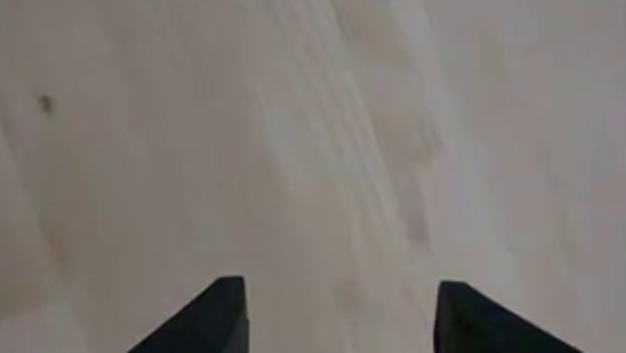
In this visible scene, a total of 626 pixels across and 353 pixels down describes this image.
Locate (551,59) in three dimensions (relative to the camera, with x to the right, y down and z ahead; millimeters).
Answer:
(107, -53, 327)

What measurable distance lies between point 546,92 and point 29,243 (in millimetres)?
231

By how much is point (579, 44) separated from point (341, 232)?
156 millimetres

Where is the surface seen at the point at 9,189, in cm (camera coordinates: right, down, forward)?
(-9.3, 0.4, 21.0)

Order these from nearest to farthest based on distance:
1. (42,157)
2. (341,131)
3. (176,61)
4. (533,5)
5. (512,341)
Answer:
(512,341) → (42,157) → (176,61) → (341,131) → (533,5)

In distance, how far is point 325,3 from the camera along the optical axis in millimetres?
270

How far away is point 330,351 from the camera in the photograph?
26.2 cm

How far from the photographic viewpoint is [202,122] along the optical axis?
0.242 m

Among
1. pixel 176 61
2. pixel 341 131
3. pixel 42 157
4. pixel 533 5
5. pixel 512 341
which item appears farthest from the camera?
pixel 533 5

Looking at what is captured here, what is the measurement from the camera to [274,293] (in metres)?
0.252

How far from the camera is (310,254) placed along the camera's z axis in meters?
0.260

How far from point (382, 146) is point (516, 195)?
0.073 meters

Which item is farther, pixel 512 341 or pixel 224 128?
pixel 224 128

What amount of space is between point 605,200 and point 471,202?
0.272 ft

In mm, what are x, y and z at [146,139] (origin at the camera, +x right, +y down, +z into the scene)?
(-56, -12, 232)

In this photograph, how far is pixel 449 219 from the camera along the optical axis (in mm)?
293

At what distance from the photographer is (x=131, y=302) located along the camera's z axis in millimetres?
226

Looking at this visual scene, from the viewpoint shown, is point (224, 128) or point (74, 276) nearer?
point (74, 276)

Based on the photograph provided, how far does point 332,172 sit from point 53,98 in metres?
0.104

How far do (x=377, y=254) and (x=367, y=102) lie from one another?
0.059m

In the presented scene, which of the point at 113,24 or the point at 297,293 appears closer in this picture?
the point at 113,24

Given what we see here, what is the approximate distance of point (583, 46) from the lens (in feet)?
1.108

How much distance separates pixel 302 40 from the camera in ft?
0.866
